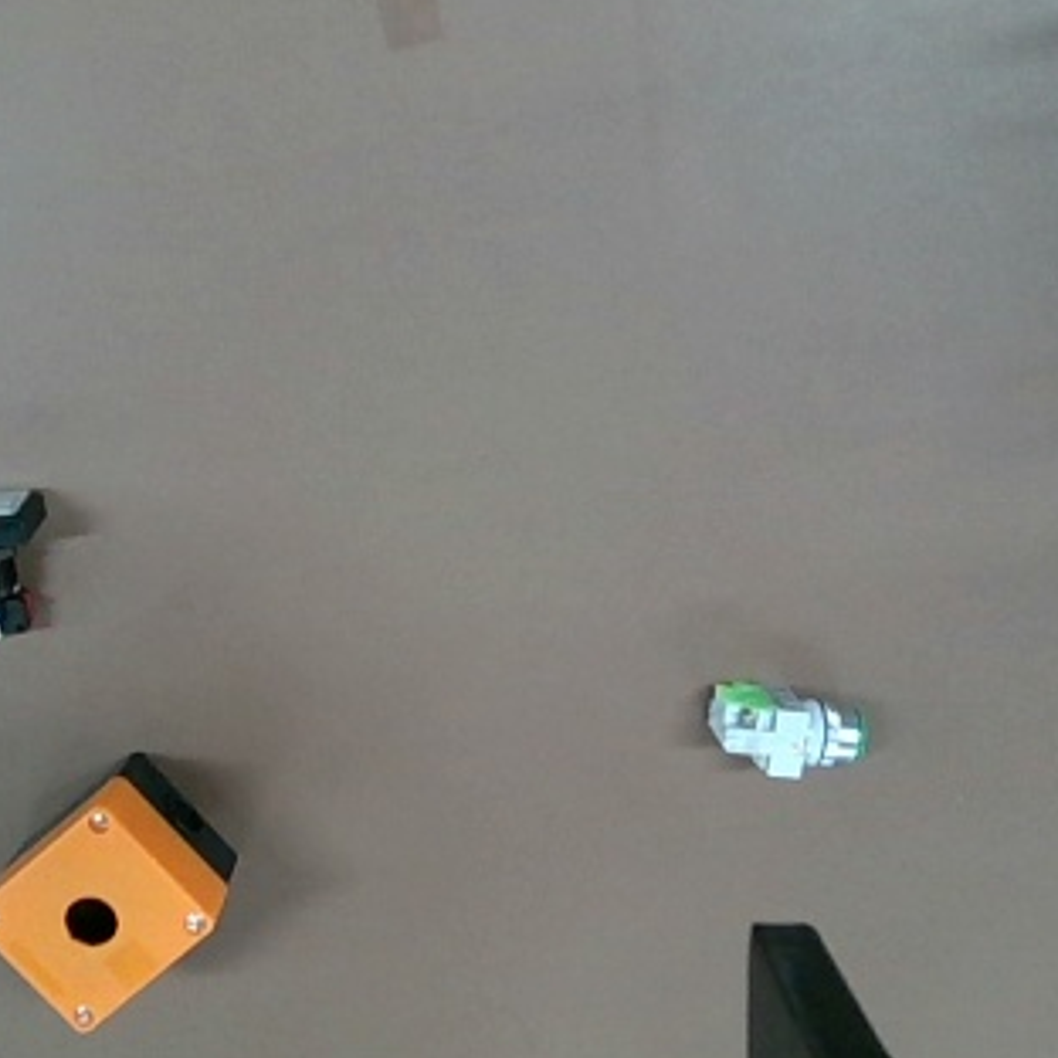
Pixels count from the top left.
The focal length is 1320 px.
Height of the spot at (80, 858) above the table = 6.6 cm
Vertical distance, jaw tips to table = 41.2 cm
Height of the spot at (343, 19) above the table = 0.0 cm
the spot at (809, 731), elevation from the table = 3.2 cm
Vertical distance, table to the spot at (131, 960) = 6.9 cm
